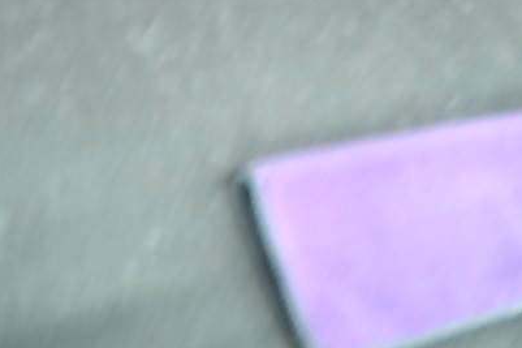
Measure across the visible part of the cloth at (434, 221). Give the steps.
Actual span ≈ 12.6 cm
Endpoints: (405, 132), (470, 327)
Apparent span = sqrt((470 - 405)^2 + (327 - 132)^2) = 206 px
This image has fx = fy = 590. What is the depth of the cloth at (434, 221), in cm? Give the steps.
Depth = focal length * actual span / apparent span = 590 * 12.6 / 206 = 36.1 cm
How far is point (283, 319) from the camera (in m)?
0.32
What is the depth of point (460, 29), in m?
0.44
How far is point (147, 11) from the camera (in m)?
0.38
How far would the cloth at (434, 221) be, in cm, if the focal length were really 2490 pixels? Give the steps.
Depth = focal length * actual span / apparent span = 2490 * 12.6 / 206 = 152.3 cm
